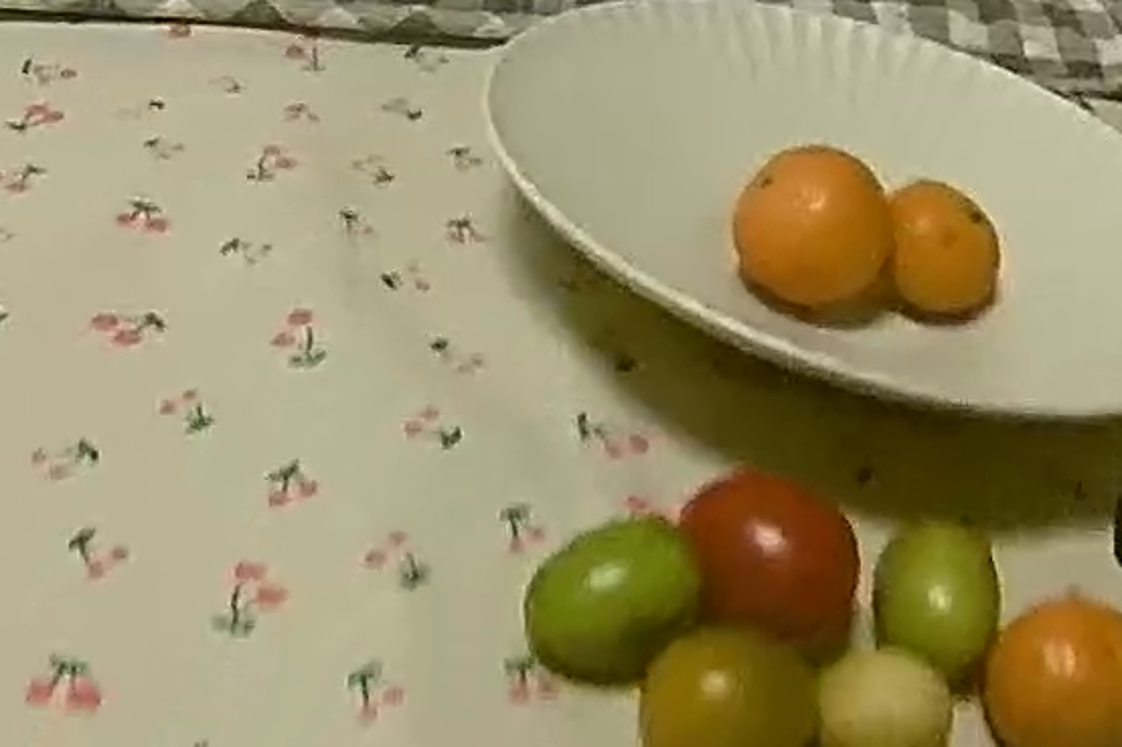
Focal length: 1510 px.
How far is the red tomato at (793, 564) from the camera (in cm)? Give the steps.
Actual size ~ 3.5 cm
Endpoints: (683, 531), (857, 583)
Size in pixels = sqrt((857 - 683)**2 + (583 - 531)**2) = 182 px
Depth = focal length * actual size / size in pixels = 1510 * 3.5 / 182 = 29.0 cm
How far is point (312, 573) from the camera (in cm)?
28.9
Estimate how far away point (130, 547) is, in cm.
29.1
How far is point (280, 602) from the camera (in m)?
0.283
